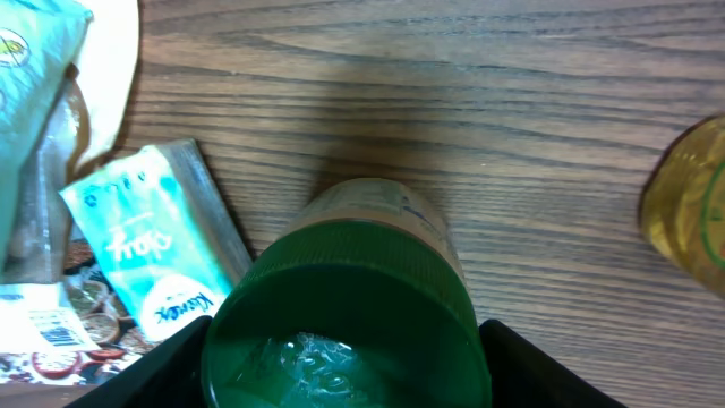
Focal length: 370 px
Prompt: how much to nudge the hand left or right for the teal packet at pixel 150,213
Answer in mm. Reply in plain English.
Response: Taken left-right from the claw, the teal packet at pixel 150,213 is located 81 mm left.

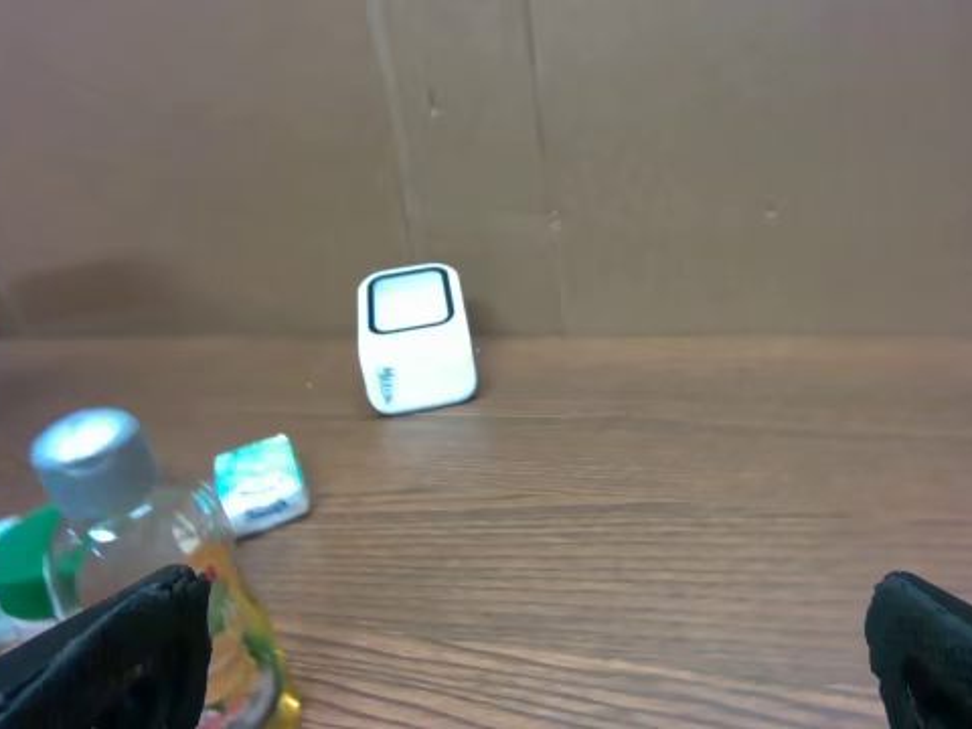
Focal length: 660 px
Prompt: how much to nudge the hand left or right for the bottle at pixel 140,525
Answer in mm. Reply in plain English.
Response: Taken left-right from the claw, the bottle at pixel 140,525 is located 142 mm left.

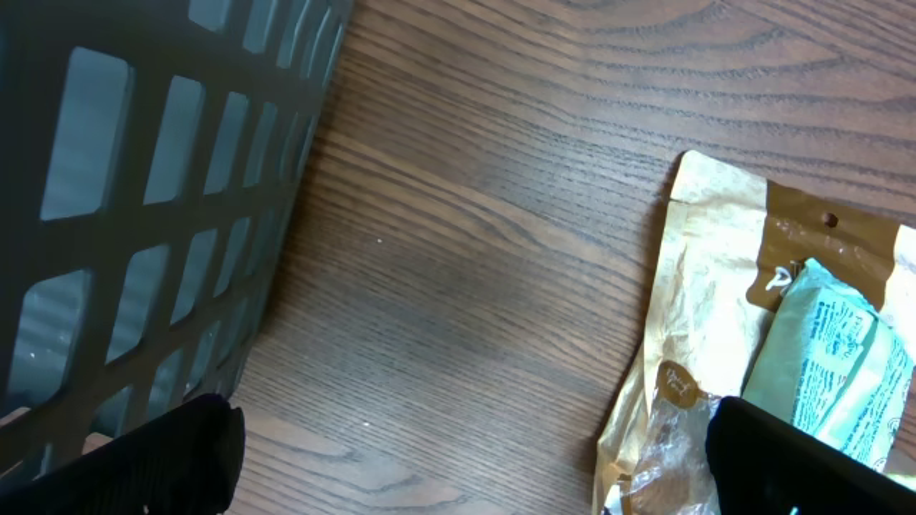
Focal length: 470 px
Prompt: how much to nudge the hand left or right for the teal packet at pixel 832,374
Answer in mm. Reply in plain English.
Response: Taken left-right from the claw, the teal packet at pixel 832,374 is located 157 mm right.

